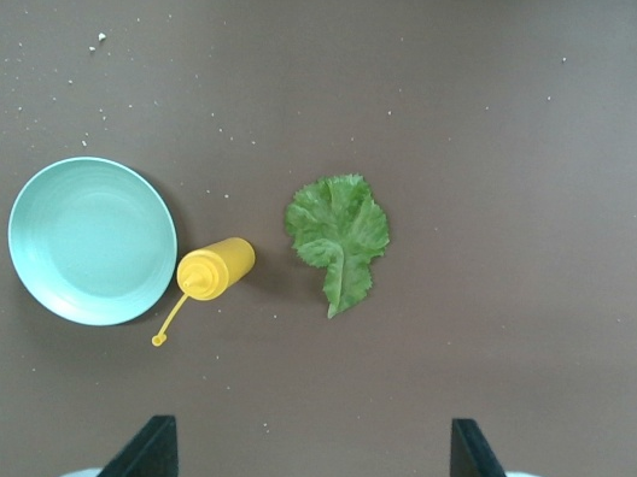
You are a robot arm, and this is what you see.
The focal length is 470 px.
[request] Scanning the image from right to left, is the yellow squeeze bottle at (x=210, y=269) passed before the lettuce leaf?
[reply] no
[request] Moving the lettuce leaf only sideways to close the gap with the yellow squeeze bottle at (x=210, y=269), does it go left or right?
[reply] left
